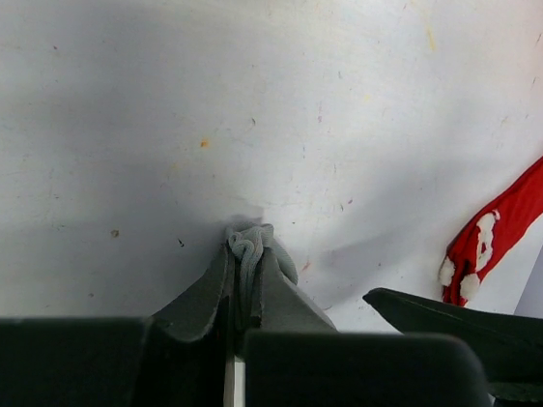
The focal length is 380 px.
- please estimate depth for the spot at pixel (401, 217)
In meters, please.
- Somewhere near 0.25 meters.
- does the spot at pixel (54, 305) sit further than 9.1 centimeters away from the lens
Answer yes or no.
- yes
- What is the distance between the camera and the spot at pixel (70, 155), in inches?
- About 4 inches from the camera.
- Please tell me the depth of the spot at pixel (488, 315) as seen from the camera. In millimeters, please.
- 146 millimeters.
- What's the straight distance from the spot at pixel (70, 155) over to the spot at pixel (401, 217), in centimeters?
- That's roughly 20 centimeters.
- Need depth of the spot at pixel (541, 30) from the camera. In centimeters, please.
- Close to 29 centimeters.
